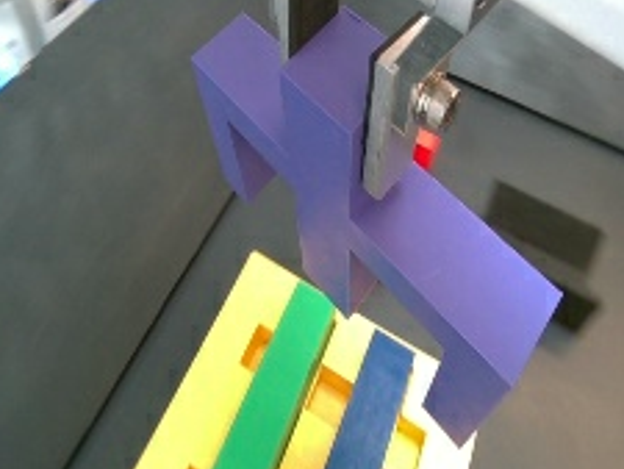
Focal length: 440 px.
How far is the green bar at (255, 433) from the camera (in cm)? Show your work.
Real span ≈ 3.8 cm
Opposite edges: (235, 424), (283, 445)
Span in pixels = √((283 − 235)² + (445 − 424)²) = 52 px
Distance from the camera = focal length × real span ÷ span in pixels = 440 × 3.8 ÷ 52 = 32.2 cm
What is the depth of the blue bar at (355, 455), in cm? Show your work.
Real span ≈ 3.5 cm
Opposite edges: (335, 449), (382, 465)
Span in pixels = √((382 − 335)² + (465 − 449)²) = 50 px
Distance from the camera = focal length × real span ÷ span in pixels = 440 × 3.5 ÷ 50 = 30.8 cm
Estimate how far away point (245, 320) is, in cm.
38.9
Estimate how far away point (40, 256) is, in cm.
37.5
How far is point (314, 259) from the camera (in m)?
0.212
